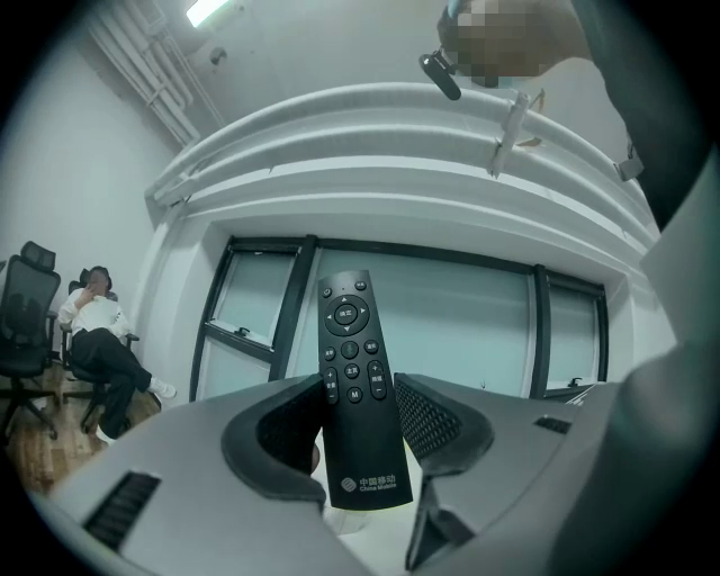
Which of these is closer to the viewer: pixel column 451, row 172 or pixel column 416, row 240?
Pixel column 451, row 172

Which of these is closer to the viewer: pixel column 411, row 293 or pixel column 293, row 237?
Pixel column 411, row 293

Which of these is closer to the viewer: pixel column 277, row 336 or pixel column 487, row 200?
Pixel column 487, row 200

how far between pixel column 416, row 240 and pixel column 487, row 200
In meters, please.
0.47 m

Depth estimate for pixel column 380, row 362, please. In meters, please.
0.10 m

distance pixel column 411, row 293 and pixel column 380, row 362
In meters, please.
0.98 m

What is the true 3D distance from pixel column 293, row 237 to pixel column 451, row 172? In meters, please.
1.14 m

